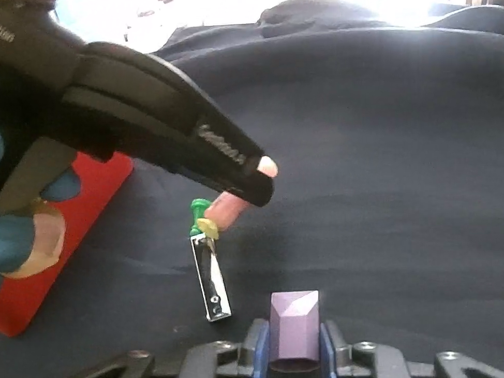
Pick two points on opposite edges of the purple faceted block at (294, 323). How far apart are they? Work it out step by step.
Physical size ≈ 2.8 cm
Edge pixels: (294, 292), (295, 371)
Size in the image = √((295 - 294)² + (371 - 292)²) = 79 px
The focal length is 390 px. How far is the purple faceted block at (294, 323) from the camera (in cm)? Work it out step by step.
Depth = focal length · physical size / size in the image = 390 · 2.8 / 79 = 13.8 cm
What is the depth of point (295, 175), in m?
0.261
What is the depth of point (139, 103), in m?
0.094
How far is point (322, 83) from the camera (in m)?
0.309
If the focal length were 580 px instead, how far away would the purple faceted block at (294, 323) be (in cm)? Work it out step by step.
Depth = focal length · physical size / size in the image = 580 · 2.8 / 79 = 20.6 cm
